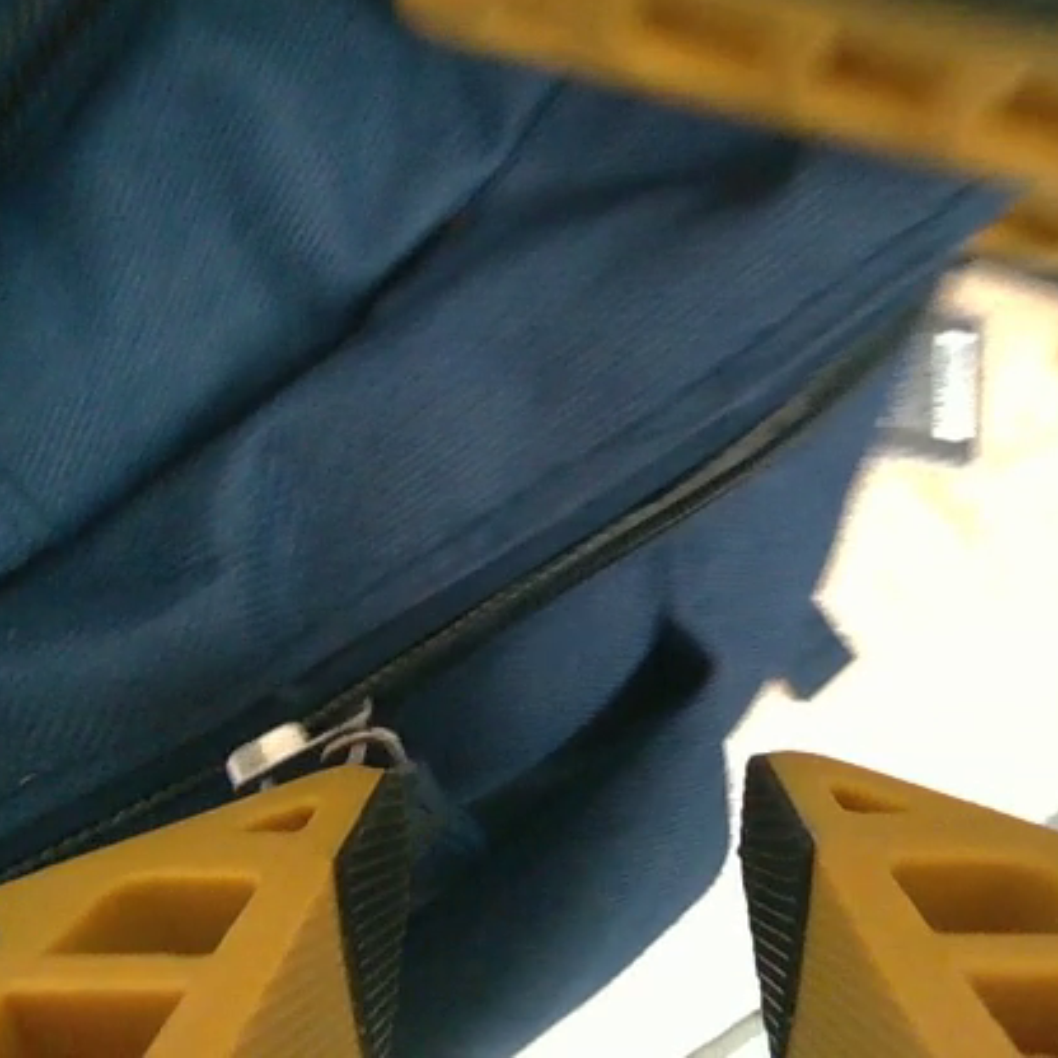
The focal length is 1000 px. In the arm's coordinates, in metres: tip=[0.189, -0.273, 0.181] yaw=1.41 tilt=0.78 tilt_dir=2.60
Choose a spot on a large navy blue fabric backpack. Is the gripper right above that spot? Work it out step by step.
Large navy blue fabric backpack: pixel (247, 359)
Going straight down, the gripper lands at: (497, 793)
Gap right in the picture ~ -0.034 m
Gap up in the picture ~ 0.038 m
Picture right, in the arm's axes = (cos(yaw), sin(yaw)) = (cos(1.41), sin(1.41)) = (0.160, 0.987)
Picture up, in the arm's axes = (-sin(yaw), cos(yaw)) = (-0.987, 0.160)
Move = gap right * picture right + gap up * picture up = -0.034 * (0.160, 0.987) + 0.038 * (-0.987, 0.160) = (-0.043, -0.027) m
Target = tip + move = (0.189, -0.273) + (-0.043, -0.027) = (0.146, -0.300) m
Length of the move = sqrt((-0.043)**2 + (-0.027)**2) = 0.051 m
Lined up (within 0.02 m)? 0.051 >= 0.02, so no
